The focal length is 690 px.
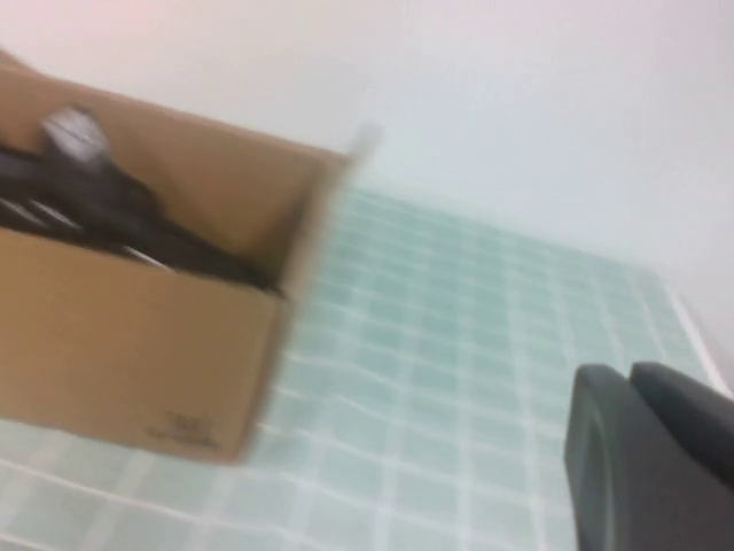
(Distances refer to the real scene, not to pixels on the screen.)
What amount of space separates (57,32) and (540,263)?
581mm

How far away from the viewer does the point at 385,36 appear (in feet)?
2.33

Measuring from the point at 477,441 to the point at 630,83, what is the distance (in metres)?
0.41

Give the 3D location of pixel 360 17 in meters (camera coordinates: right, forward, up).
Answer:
(-0.004, 0.706, 0.275)

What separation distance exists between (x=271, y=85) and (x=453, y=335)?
0.36 m

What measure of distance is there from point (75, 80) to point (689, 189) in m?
0.68

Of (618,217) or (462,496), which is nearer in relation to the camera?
(462,496)

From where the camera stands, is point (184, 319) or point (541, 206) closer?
point (184, 319)

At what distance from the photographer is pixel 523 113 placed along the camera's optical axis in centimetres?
72.3

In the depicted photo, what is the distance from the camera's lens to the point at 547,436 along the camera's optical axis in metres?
0.50

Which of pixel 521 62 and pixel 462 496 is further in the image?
pixel 521 62

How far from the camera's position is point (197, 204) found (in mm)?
552

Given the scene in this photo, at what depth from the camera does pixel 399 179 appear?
2.585 ft

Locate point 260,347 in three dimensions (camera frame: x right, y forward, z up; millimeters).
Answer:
(-53, 358, -29)

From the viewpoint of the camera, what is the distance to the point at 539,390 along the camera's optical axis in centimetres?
54.5

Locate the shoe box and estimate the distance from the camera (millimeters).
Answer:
(125, 357), 360 millimeters

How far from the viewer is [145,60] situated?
0.77 meters

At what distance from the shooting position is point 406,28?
0.70 meters
